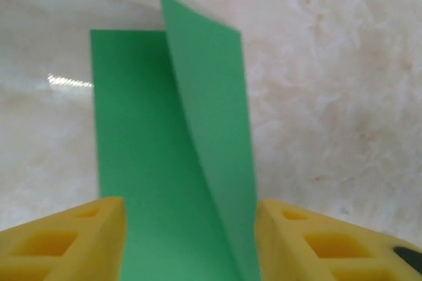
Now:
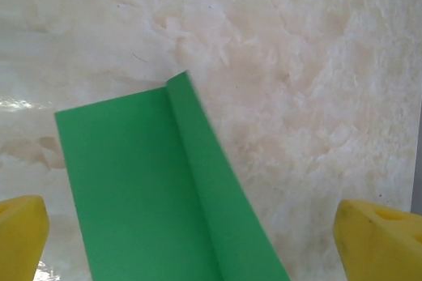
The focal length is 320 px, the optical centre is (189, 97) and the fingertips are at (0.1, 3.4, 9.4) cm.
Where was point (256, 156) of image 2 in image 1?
[374, 146]
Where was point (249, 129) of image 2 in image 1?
[371, 117]
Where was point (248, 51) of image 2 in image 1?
[378, 35]
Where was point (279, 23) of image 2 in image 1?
[409, 8]
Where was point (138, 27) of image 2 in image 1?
[286, 0]
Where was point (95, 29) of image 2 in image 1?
out of view
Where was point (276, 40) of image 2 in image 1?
[405, 27]
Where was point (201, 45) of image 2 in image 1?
[337, 25]
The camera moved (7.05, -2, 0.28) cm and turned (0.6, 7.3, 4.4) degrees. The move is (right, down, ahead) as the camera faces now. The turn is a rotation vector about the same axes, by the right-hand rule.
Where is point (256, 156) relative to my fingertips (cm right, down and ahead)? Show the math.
Match in image 1: (374, 146)
Lens distortion: small
Without the rotation = (374, 146) rotated by (-0.6, -7.3, -4.4) degrees = (326, 134)
Shift in x = 326 - 256 = 70 px
Pixels from centre = 326 - 189 = 137 px
Depth = (focal length * move right - pixels from centre * move ahead) / shift = (320 * 7.05 - 137 * 0.28) / 70 = (2256 - 38.36) / 70 = 2217.64 / 70 = 31.7 cm
Right of the camera = (x - centre x) * depth / focal length = (256 - 189) * 31.7 / 320 = 6.6 cm
Down from the camera = (y - centre y) * depth / focal length = (156 - 97) * 31.7 / 320 = 5.8 cm
From the fingertips = (right, down, depth) - fingertips = (6.6, 5.8, 31.7) - (0.1, 3.4, 9.4) = (6.5, 2.4, 22.3) cm
If I closed now, would that point be between the fingertips? no
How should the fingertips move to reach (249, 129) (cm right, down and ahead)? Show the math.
Match in image 1: (371, 117)
Lens distortion: small
Without the rotation = (371, 117) rotated by (-0.6, -7.3, -4.4) degrees = (322, 107)
Shift in x = 322 - 249 = 73 px
Pixels from centre = 322 - 189 = 133 px
Depth = (focal length * move right - pixels from centre * move ahead) / shift = (320 * 7.05 - 133 * 0.28) / 73 = (2256 - 37.24) / 73 = 2218.76 / 73 = 30.4 cm
Right of the camera = (x - centre x) * depth / focal length = (249 - 189) * 30.4 / 320 = 5.7 cm
Down from the camera = (y - centre y) * depth / focal length = (129 - 97) * 30.4 / 320 = 3.0 cm
From the fingertips = (right, down, depth) - fingertips = (5.7, 3.0, 30.4) - (0.1, 3.4, 9.4) = (5.6, -0.4, 21.0) cm
If I closed now, would that point be between the fingertips? no
